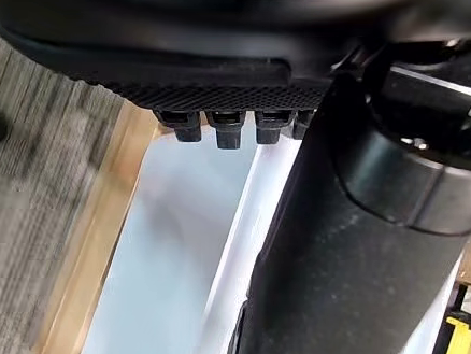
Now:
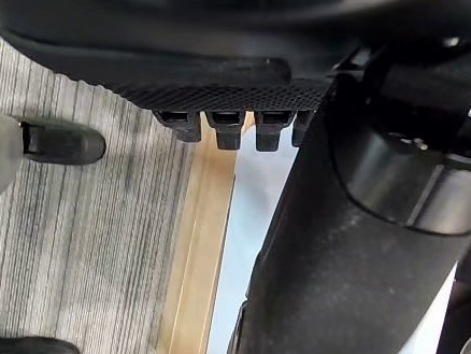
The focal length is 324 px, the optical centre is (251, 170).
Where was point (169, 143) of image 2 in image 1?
[79, 138]
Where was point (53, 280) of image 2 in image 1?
out of view
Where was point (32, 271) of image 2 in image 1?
out of view
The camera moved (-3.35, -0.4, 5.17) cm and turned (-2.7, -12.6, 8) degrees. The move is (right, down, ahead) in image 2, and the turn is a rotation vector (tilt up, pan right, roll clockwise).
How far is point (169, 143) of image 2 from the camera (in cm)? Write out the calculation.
In image 1: (79, 138)
Lens distortion: small
Corrected for the turn = (79, 138) rotated by (2.7, 12.6, -8) degrees = (158, 144)
Parallax in x = 158 - 169 = -11 px
Pixels from centre = 158 - 251 = -93 px
Depth = (focal length × move right - pixels from centre × move ahead) / parallax = (324 × (-3.35) - (-93) × 5.17) / (-11) = (-1085.4 - (-480.81)) / (-11) = -604.59 / (-11) = 55.0 cm
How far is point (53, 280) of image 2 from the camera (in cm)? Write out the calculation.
In image 1: out of view, so can't triangulate
Depth ≈ 53.3 cm
